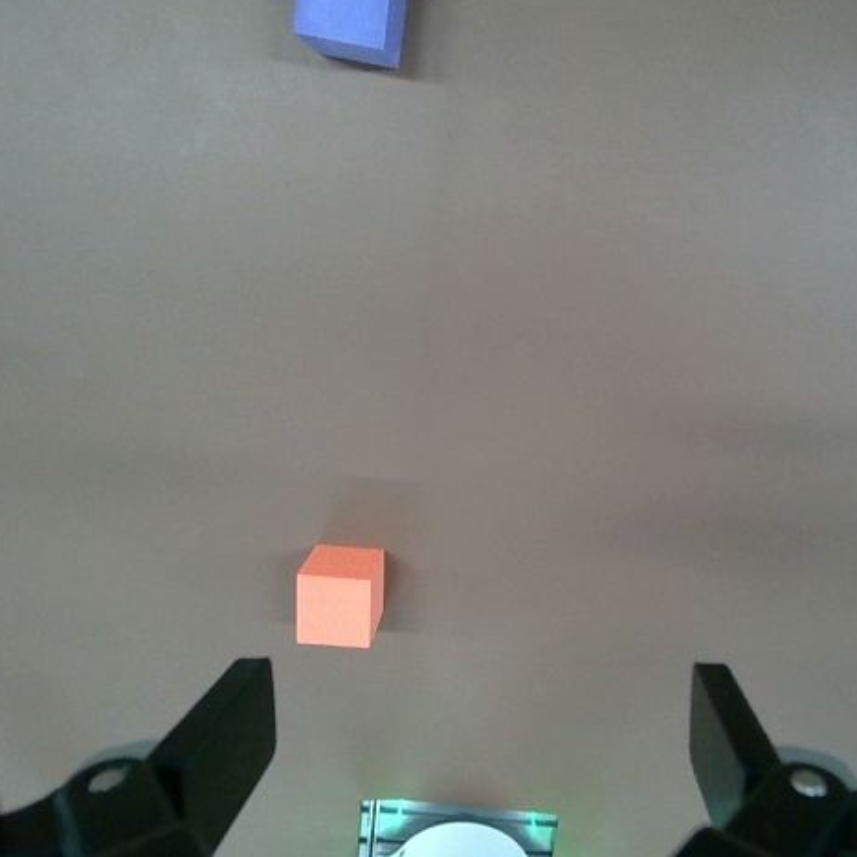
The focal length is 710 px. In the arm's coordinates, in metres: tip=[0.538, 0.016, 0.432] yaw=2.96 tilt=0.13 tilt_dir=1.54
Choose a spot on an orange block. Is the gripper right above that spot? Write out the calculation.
Orange block: pixel (340, 595)
Where the gripper would land: (507, 365)
Gap right in the image ≈ -0.137 m
Gap up in the image ≈ -0.177 m
Image right, in the arm's axes = (cos(yaw), sin(yaw)) = (cos(2.96), sin(2.96)) = (-0.984, 0.181)
Image up, in the arm's axes = (-sin(yaw), cos(yaw)) = (-0.181, -0.984)
Move = gap right × image right + gap up × image up = -0.137 × (-0.984, 0.181) + (-0.177) × (-0.181, -0.984) = (0.167, 0.149) m
New position = tip + move = (0.538, 0.016) + (0.167, 0.149) = (0.705, 0.165) m
Distance to move = √(0.167² + 0.149²) = 0.224 m
Lined up (within 0.02 m)? 0.224 ≥ 0.02, so no
